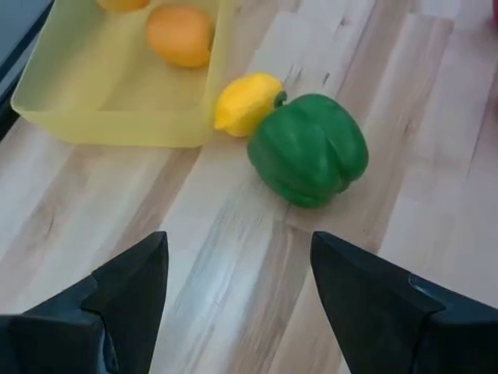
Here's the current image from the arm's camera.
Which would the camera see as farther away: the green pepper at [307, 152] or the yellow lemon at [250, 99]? yellow lemon
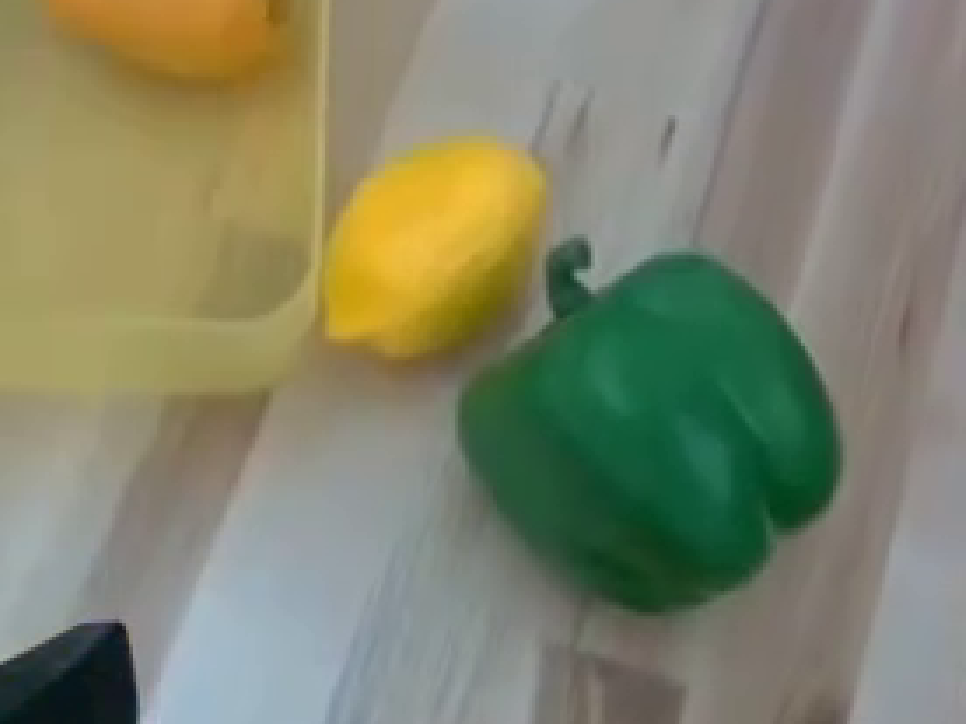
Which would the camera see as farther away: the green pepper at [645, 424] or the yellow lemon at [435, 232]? yellow lemon
